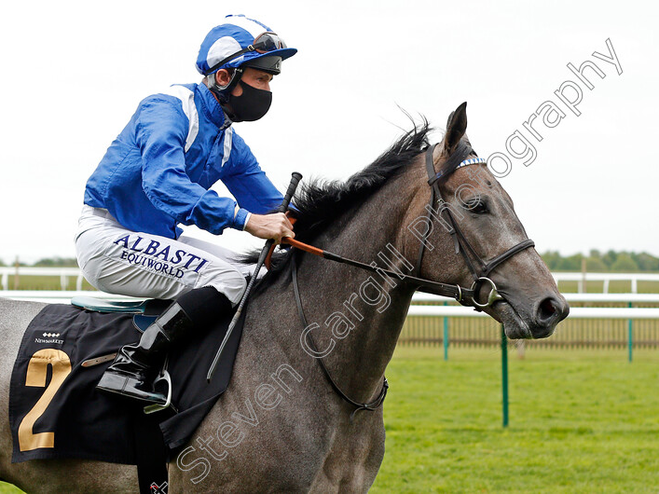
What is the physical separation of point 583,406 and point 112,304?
12575 millimetres

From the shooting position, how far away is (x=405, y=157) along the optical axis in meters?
6.12

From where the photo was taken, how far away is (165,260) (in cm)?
617

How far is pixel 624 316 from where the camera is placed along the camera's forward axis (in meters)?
14.2

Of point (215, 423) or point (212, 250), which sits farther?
point (212, 250)

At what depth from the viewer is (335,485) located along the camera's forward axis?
5614 millimetres

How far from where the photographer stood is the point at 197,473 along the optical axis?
18.2 ft

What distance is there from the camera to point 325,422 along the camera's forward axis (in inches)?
220

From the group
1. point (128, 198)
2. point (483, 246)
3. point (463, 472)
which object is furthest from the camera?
point (463, 472)

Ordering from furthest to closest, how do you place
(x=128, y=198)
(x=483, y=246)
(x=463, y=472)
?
(x=463, y=472)
(x=128, y=198)
(x=483, y=246)

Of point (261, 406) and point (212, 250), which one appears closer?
point (261, 406)

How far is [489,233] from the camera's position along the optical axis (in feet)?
17.7

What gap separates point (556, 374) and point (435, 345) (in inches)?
307

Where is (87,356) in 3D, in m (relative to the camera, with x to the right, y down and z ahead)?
(-0.98, 0.44, 6.03)

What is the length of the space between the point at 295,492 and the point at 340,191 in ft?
4.49

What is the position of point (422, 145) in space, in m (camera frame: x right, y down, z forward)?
(0.39, -0.42, 6.29)

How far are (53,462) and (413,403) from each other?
1298 cm

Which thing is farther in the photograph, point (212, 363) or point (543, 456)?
point (543, 456)

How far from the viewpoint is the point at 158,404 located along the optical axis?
5654 millimetres

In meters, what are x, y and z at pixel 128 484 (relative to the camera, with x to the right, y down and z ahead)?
(-0.78, 0.92, 5.82)

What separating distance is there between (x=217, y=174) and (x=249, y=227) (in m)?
1.32

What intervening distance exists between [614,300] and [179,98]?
964 centimetres

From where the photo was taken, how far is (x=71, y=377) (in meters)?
5.98
